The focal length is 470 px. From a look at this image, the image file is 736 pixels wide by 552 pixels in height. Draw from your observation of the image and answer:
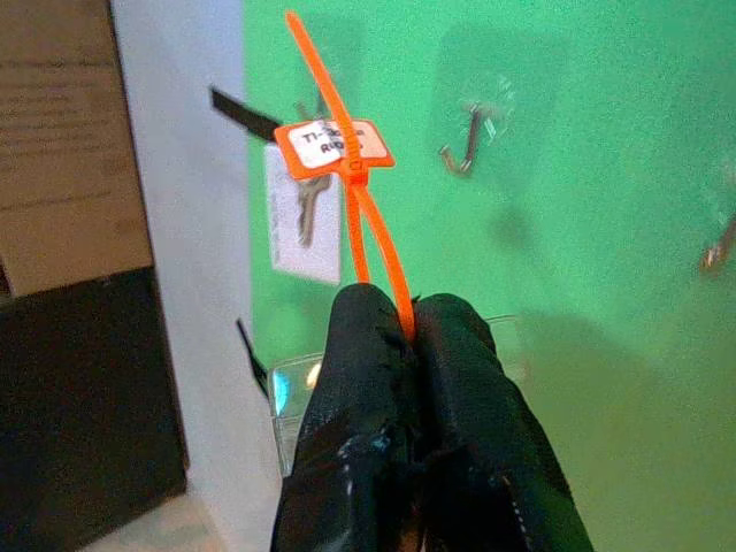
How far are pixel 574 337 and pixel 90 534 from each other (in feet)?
3.31

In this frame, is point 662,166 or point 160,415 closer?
point 662,166

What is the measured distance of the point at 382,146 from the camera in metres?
0.13

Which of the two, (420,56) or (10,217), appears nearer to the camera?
(420,56)

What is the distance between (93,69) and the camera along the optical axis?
1.789ft

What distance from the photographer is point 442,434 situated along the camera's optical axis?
0.207ft

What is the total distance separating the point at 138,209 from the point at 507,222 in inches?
23.49

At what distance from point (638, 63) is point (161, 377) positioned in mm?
847

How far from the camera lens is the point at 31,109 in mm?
523

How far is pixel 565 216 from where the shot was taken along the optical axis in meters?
0.18

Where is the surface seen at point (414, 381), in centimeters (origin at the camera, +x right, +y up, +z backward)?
(0.7, -1.7, -7.2)

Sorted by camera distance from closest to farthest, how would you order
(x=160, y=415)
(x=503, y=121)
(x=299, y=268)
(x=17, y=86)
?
1. (x=503, y=121)
2. (x=299, y=268)
3. (x=17, y=86)
4. (x=160, y=415)

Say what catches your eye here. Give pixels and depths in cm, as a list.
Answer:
- orange label (334, 150): 12.8 cm

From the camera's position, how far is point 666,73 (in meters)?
0.15

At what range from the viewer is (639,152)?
0.16m

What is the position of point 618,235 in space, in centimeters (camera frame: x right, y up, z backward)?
(9.3, 1.3, -17.2)

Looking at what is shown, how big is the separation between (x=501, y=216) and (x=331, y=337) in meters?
0.15

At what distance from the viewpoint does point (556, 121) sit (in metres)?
0.18
